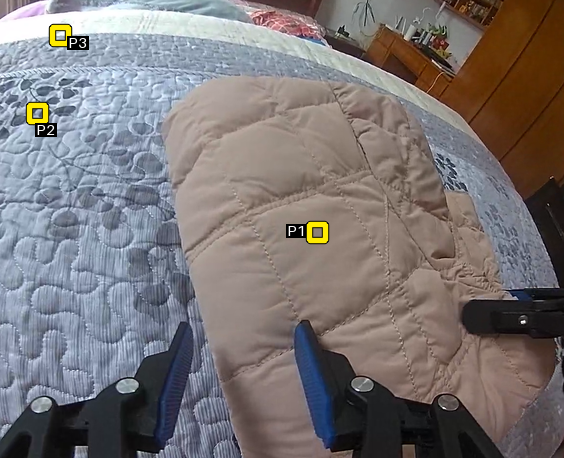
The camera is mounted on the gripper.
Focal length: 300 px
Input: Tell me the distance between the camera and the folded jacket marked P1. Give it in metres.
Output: 0.150
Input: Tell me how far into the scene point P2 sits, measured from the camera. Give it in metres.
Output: 0.212
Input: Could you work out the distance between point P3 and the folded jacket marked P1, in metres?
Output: 0.538
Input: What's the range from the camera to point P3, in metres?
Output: 0.320
